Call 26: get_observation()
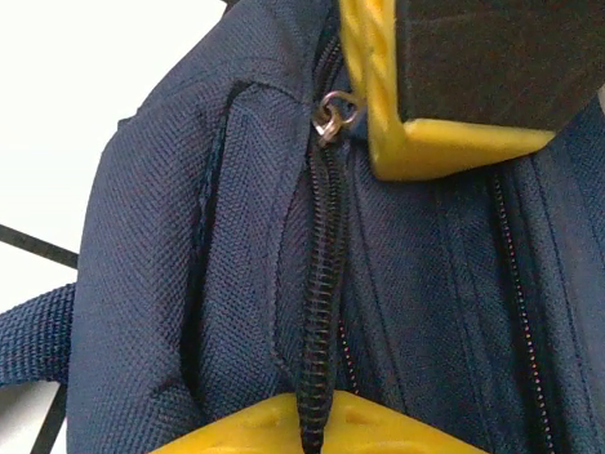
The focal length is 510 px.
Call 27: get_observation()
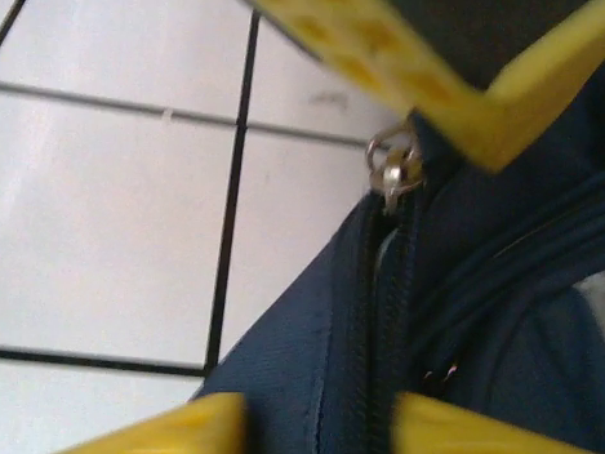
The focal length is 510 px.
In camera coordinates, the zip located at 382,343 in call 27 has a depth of ninety-three millimetres.
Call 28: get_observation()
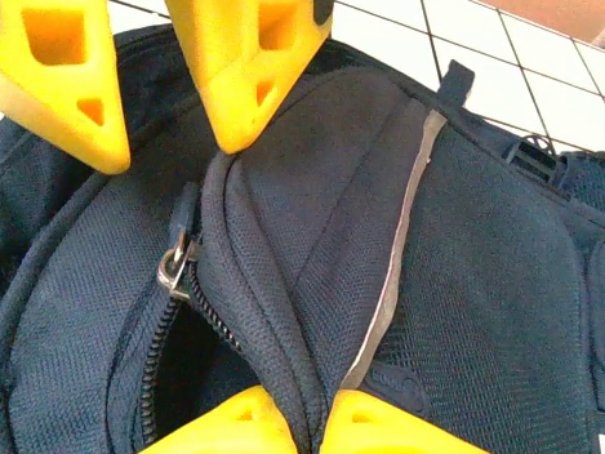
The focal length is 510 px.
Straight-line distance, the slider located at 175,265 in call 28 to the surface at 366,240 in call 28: fifty millimetres.
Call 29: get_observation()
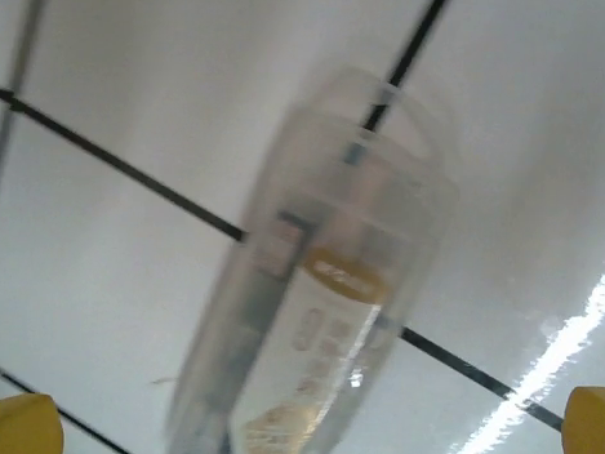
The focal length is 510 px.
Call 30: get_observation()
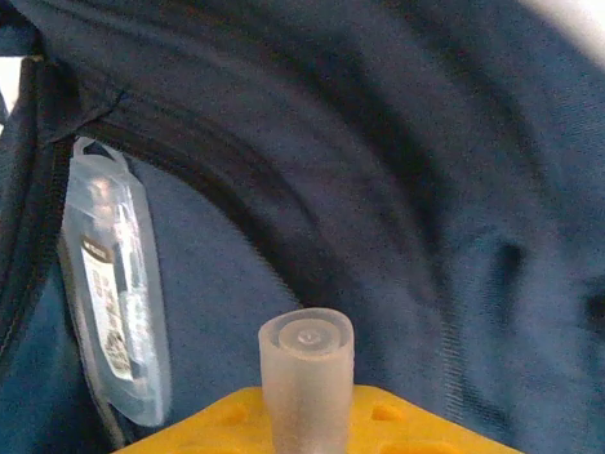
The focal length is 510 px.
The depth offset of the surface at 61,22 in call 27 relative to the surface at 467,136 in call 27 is one hundred thirty-four millimetres.
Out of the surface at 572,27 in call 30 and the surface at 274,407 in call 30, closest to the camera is the surface at 274,407 in call 30.
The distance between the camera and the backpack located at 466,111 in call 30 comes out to one hundred sixty-three millimetres.
